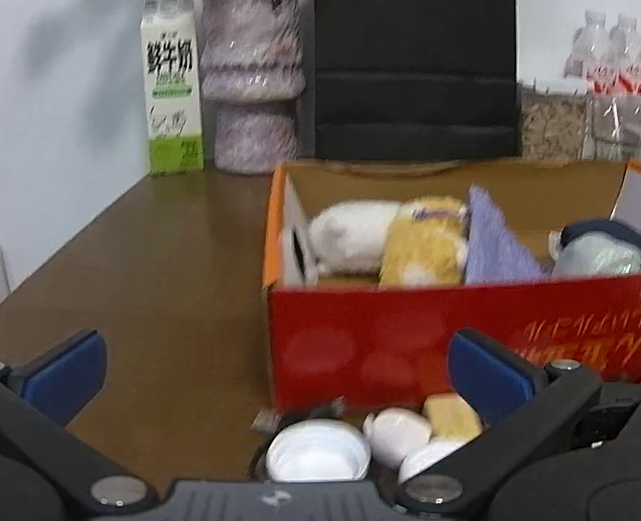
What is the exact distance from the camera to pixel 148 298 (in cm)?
36.6

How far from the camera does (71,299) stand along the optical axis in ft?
1.182

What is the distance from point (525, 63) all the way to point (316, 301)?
640 mm

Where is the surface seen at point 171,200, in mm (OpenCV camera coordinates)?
(-163, -64, 573)

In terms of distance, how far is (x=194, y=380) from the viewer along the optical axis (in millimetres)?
282

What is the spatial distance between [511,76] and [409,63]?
129 millimetres

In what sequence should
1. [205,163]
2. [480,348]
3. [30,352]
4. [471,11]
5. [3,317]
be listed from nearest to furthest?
[480,348]
[30,352]
[3,317]
[471,11]
[205,163]

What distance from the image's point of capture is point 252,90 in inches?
24.22

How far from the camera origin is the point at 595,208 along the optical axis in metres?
0.453

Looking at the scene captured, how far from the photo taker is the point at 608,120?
627mm

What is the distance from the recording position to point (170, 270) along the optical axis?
409 millimetres

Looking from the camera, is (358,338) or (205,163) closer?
(358,338)

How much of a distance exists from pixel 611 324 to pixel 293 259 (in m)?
0.175

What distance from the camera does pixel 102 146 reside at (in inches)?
30.45

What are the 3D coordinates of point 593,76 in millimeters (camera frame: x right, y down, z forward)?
(385, -242, 648)

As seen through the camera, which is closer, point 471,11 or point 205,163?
point 471,11

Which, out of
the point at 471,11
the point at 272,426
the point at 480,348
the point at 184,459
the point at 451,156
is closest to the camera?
the point at 480,348

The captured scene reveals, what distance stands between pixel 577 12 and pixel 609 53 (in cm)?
7.6

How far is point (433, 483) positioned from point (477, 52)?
622 mm

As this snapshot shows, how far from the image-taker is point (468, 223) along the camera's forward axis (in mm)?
347

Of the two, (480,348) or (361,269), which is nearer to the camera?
(480,348)

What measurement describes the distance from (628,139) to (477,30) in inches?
10.06

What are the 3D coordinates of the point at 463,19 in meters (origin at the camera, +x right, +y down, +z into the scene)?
(0.175, -0.281, 0.582)
